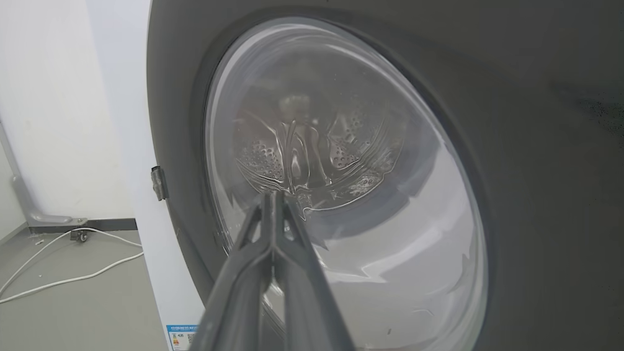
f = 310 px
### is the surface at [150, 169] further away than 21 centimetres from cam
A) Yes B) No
A

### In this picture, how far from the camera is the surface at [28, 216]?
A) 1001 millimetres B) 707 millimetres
A

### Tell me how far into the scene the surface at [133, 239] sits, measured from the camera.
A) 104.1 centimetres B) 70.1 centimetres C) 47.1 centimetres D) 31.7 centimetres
A

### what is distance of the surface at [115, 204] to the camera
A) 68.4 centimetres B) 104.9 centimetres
B

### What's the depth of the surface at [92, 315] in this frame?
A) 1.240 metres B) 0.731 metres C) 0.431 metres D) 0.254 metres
B

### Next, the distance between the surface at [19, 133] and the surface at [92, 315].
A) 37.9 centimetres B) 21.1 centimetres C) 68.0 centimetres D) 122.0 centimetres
C

